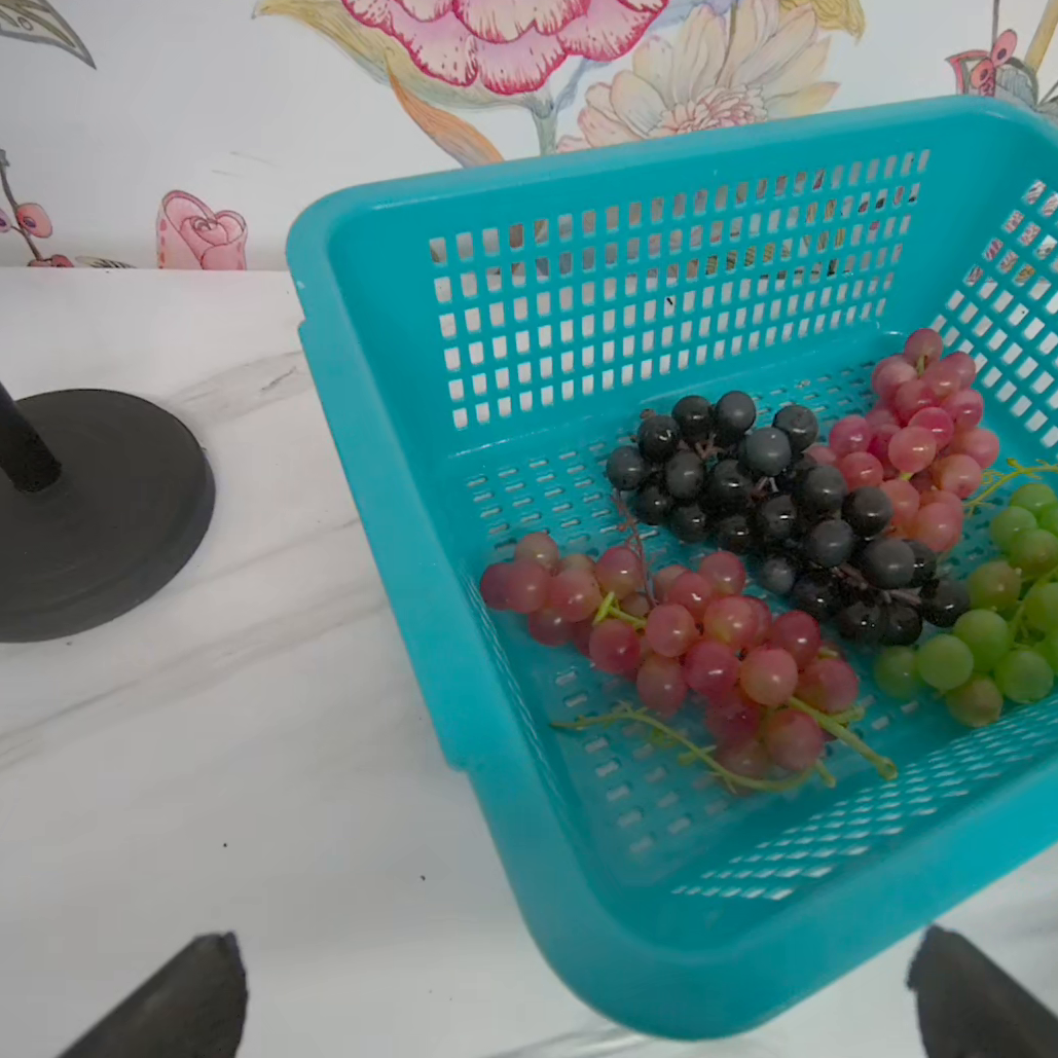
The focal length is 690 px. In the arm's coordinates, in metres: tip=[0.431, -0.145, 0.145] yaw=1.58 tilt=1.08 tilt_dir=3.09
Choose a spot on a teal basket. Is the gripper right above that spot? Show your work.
Teal basket: pixel (532, 297)
Where the gripper would land: (563, 1002)
Gap right in the picture ≈ -0.012 m
Gap up in the picture ≈ 0.236 m
Picture right, in the arm's axes = (cos(yaw), sin(yaw)) = (cos(1.58), sin(1.58)) = (-0.009, 1.000)
Picture up, in the arm's axes = (-sin(yaw), cos(yaw)) = (-1.000, -0.009)
Move = gap right × picture right + gap up × picture up = -0.012 × (-0.009, 1.000) + 0.236 × (-1.000, -0.009) = (-0.236, -0.014) m
Goal = tip + move = (0.431, -0.145) + (-0.236, -0.014) = (0.195, -0.159) m
Distance to move = √((-0.236)² + (-0.014)²) = 0.236 m
Lined up (within 0.02 m)? 0.236 ≥ 0.02, so no
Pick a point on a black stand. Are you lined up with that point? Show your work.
Black stand: pixel (51, 511)
Where the gripper would land: (563, 1002)
Gap right in the picture ≈ -0.188 m
Gap up in the picture ≈ 0.159 m
Picture right, in the arm's axes = (cos(yaw), sin(yaw)) = (cos(1.58), sin(1.58)) = (-0.009, 1.000)
Picture up, in the arm's axes = (-sin(yaw), cos(yaw)) = (-1.000, -0.009)
Move = gap right × picture right + gap up × picture up = -0.188 × (-0.009, 1.000) + 0.159 × (-1.000, -0.009) = (-0.157, -0.189) m
Goal = tip + move = (0.431, -0.145) + (-0.157, -0.189) = (0.274, -0.334) m
Distance to move = √((-0.157)² + (-0.189)²) = 0.246 m
Lined up (within 0.02 m)? 0.246 ≥ 0.02, so no
